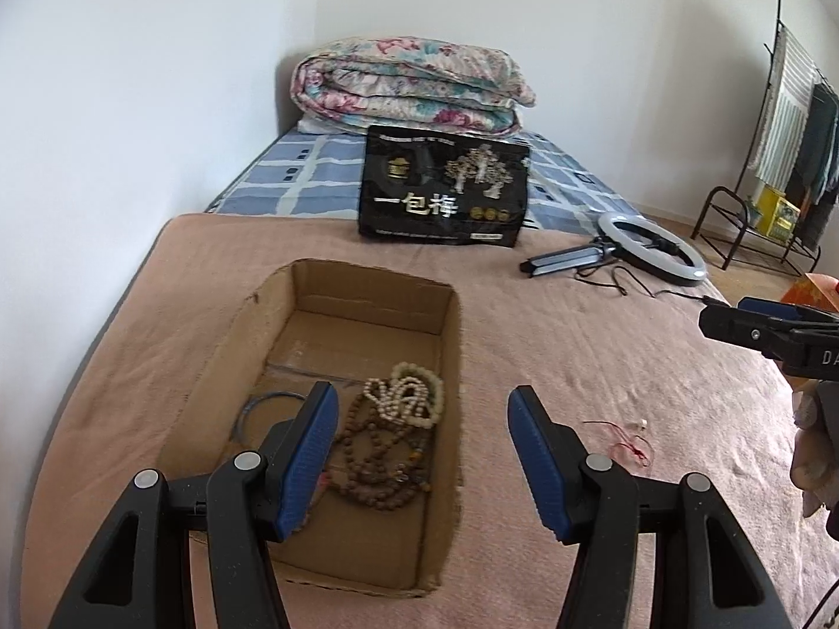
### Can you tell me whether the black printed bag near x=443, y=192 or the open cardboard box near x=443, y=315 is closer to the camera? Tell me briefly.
Closer: the open cardboard box

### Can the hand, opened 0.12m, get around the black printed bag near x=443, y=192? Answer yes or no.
No

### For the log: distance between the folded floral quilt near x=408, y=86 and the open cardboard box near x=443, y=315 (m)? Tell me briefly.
Roughly 0.876m in a straight line.

